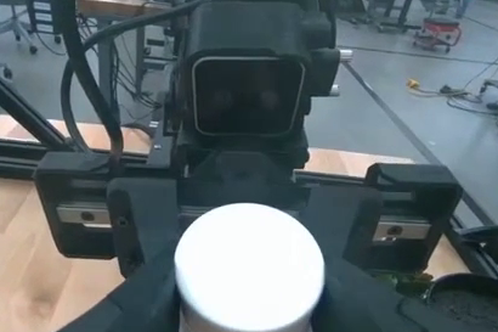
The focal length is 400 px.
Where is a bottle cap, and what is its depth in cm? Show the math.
Pixel: (248, 255)
Opposite edges: (176, 282), (323, 282)
Size in the image = 323 - 176 = 147 px
Actual size ≈ 3.3 cm
Distance = focal length · actual size / size in the image = 400 · 3.3 / 147 = 9.0 cm
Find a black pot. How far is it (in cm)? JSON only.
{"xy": [481, 285], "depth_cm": 33.5}
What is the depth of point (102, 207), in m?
0.185
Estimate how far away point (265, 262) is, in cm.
9.2
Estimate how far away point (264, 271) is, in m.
0.090
